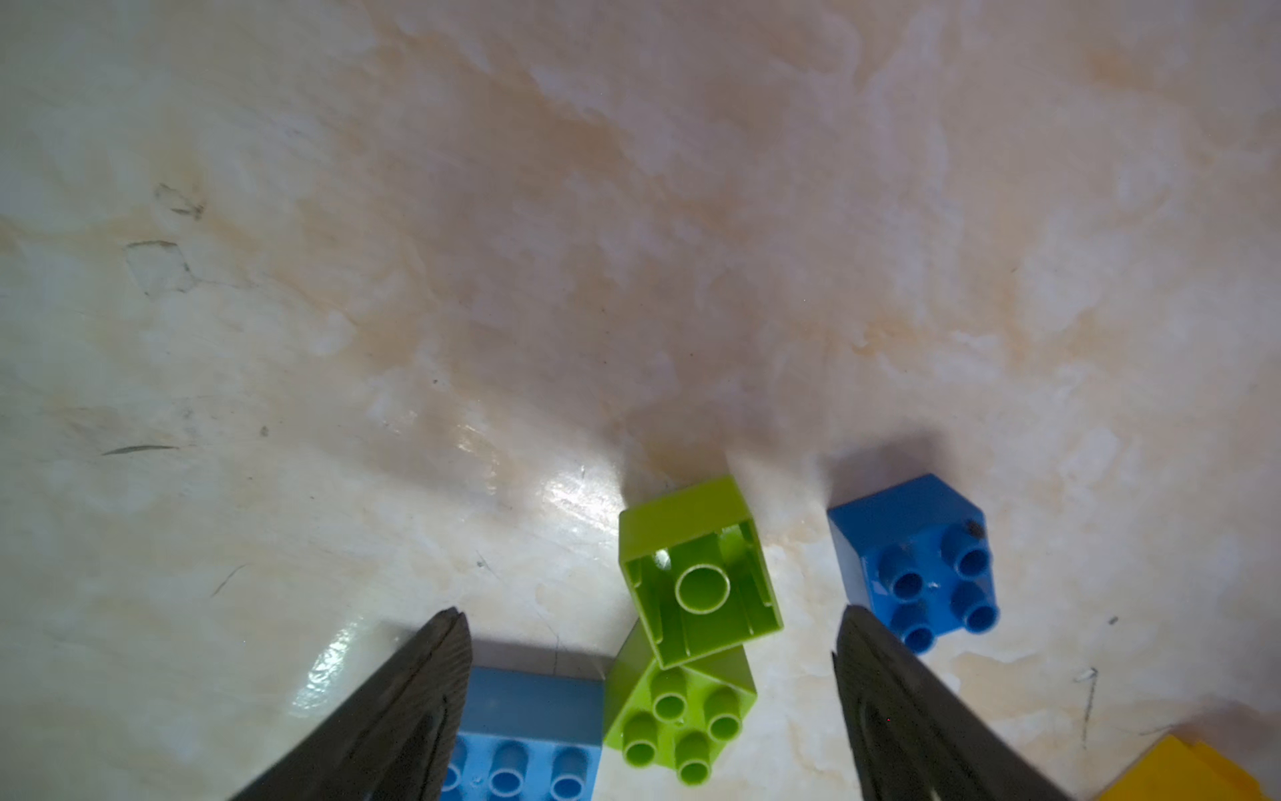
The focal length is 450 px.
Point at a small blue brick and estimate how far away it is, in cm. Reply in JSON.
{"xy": [916, 561], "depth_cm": 11.1}
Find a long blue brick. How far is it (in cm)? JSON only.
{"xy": [528, 743], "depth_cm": 11.9}
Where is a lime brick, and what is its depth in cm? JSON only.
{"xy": [700, 577], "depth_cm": 11.1}
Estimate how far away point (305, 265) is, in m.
0.10
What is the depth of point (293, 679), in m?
0.13
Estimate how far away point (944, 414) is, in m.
0.12
